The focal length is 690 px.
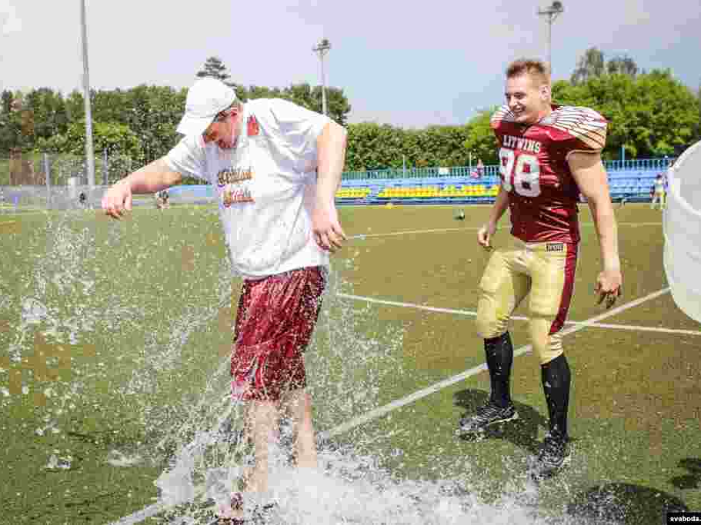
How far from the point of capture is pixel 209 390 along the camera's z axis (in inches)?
195

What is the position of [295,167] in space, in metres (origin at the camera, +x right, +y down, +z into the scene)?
(-0.25, -0.43, 3.14)

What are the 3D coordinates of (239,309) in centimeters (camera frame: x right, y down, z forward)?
(-53, 23, 332)

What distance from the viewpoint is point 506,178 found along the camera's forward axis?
3861mm

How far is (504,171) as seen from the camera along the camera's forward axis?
3.88 m

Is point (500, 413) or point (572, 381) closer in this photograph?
point (500, 413)

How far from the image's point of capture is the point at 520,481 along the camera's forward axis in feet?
11.1

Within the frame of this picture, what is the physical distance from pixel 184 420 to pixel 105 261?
9.13 m

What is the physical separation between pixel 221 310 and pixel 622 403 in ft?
16.1

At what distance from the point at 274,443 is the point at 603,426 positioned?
2.07 meters

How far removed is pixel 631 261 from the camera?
425 inches

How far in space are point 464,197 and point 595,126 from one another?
3277cm

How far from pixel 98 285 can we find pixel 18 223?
1803cm

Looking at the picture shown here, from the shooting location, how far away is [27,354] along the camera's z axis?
19.8 ft

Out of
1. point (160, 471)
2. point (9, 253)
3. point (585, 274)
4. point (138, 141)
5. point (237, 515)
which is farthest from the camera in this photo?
point (138, 141)

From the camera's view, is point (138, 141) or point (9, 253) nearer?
point (9, 253)

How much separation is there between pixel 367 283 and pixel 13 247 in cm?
1029

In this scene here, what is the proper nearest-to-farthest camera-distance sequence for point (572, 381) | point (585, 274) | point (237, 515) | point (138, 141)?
point (237, 515) → point (572, 381) → point (585, 274) → point (138, 141)

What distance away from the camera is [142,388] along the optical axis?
16.5 ft

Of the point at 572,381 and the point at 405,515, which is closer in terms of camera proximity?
the point at 405,515

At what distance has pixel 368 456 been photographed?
3695mm

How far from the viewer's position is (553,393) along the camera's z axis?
144 inches

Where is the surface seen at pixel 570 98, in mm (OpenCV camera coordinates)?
(17544, -13126, 54912)
